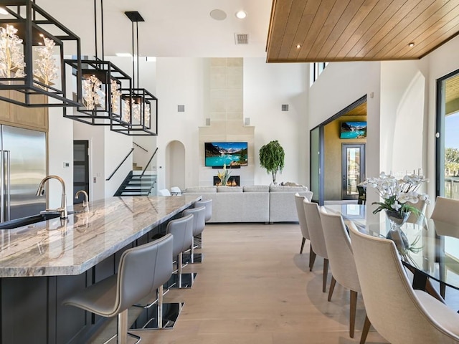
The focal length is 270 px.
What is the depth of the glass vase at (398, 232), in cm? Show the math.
Endpoints: (399, 211), (398, 250)
Real size ≈ 33.7 cm
Size in the image = √((399 - 398)² + (250 - 211)²) = 39 px
Depth = focal length × real size / size in the image = 270 × 33.7 / 39 = 233.3 cm
